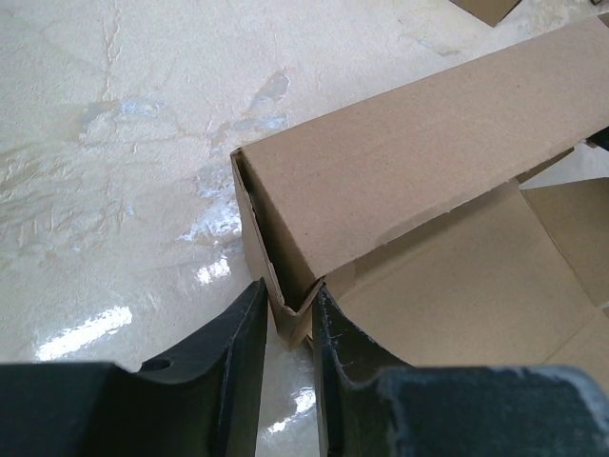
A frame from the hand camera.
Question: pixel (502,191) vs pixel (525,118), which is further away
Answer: Pixel (502,191).

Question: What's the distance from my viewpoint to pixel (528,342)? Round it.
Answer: Around 20 cm.

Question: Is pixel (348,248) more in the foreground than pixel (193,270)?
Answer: Yes.

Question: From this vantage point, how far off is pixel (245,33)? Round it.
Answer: Around 22 cm.

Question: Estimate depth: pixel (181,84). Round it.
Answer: Around 21 cm.

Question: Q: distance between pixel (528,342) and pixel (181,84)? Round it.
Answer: Around 24 cm.

